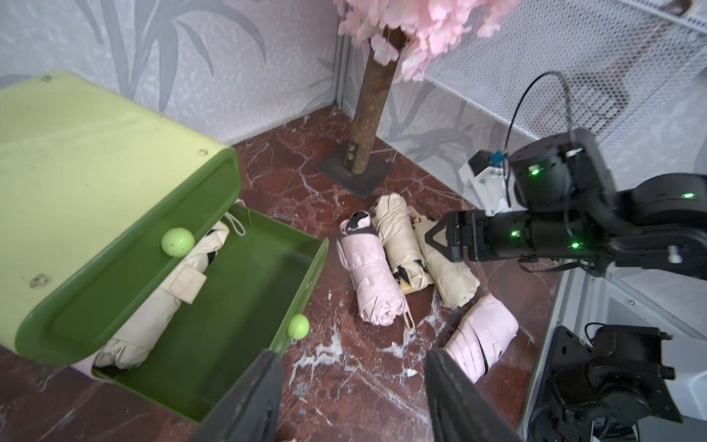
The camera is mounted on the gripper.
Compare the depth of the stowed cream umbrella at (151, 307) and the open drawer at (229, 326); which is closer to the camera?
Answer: stowed cream umbrella
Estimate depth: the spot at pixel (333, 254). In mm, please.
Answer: 462
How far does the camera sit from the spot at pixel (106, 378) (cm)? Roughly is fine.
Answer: 21
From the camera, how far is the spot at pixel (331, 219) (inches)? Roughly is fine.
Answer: 20
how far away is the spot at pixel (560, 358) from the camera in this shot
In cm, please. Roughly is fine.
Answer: 41
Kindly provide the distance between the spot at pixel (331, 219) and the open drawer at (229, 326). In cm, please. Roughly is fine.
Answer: 27
